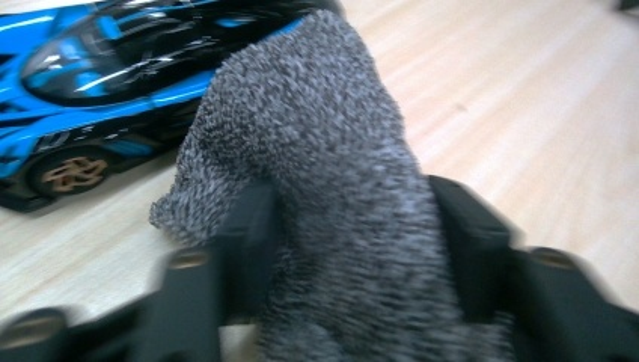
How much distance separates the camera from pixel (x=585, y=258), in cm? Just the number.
14.3
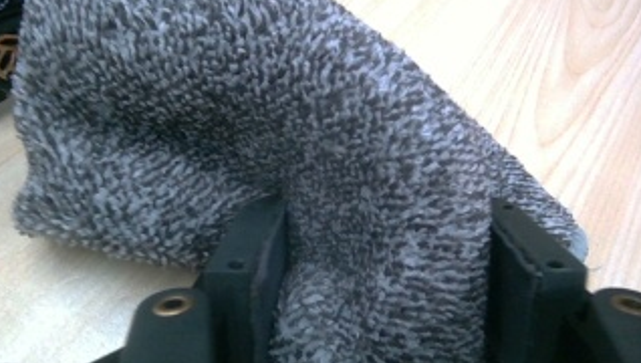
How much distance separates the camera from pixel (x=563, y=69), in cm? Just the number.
17.6
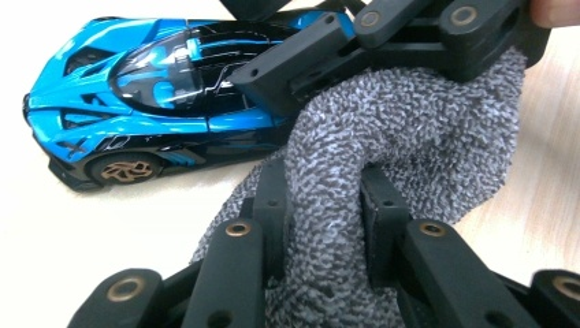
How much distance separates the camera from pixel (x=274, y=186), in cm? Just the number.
7.8
